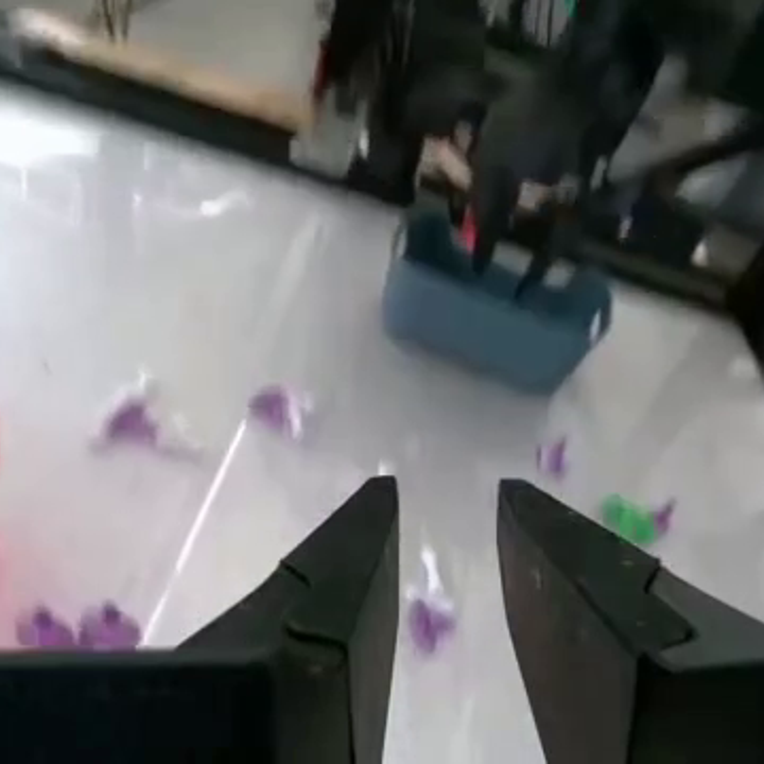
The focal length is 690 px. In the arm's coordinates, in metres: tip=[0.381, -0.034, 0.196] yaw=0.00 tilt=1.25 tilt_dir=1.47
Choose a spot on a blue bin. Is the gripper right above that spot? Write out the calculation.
Blue bin: pixel (521, 340)
Where the gripper would land: below the picture
Gap right in the picture ≈ 0.120 m
Gap up in the picture ≈ 0.289 m
Picture right, in the arm's axes = (cos(yaw), sin(yaw)) = (cos(0.00), sin(0.00)) = (1.000, 0.000)
Picture up, in the arm's axes = (-sin(yaw), cos(yaw)) = (0.000, 1.000)
Move = gap right * picture right + gap up * picture up = 0.120 * (1.000, 0.000) + 0.289 * (0.000, 1.000) = (0.120, 0.289) m
Goal = tip + move = (0.381, -0.034) + (0.120, 0.289) = (0.501, 0.255) m
Distance to move = sqrt(0.120^2 + 0.289^2) = 0.313 m
Lined up (within 0.02 m)? 0.313 >= 0.02, so no
